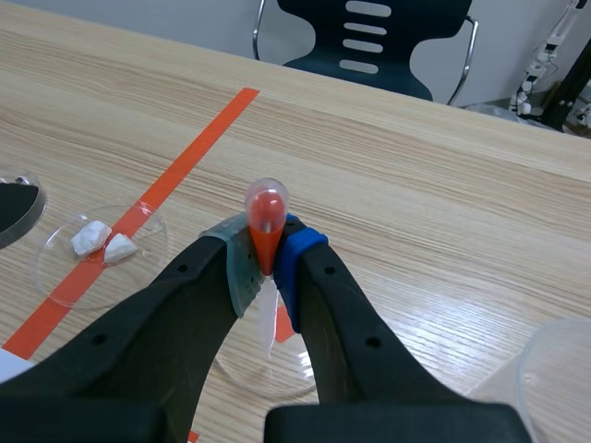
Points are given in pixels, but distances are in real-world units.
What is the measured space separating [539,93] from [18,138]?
1635mm

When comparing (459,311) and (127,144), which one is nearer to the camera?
(459,311)

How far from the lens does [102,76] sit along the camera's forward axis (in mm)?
407

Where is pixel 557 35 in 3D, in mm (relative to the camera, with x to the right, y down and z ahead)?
(874, -629, 1215)

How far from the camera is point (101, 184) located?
304 mm

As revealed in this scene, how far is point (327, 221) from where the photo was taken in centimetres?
28.7

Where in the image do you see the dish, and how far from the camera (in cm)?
[272,374], 21.2 cm

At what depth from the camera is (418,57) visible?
122.0 centimetres

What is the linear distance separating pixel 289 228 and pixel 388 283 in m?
0.166

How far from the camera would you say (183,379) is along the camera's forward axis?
0.082m

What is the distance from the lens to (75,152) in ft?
1.074

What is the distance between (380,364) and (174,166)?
296 mm

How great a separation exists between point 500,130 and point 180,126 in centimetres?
32.3

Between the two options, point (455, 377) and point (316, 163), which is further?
point (316, 163)

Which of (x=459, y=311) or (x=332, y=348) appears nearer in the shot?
(x=332, y=348)

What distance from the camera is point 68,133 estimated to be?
1.128ft

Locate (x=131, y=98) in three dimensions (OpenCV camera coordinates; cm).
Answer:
(-18.0, -13.0, 38.2)

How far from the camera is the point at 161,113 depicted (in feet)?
1.205
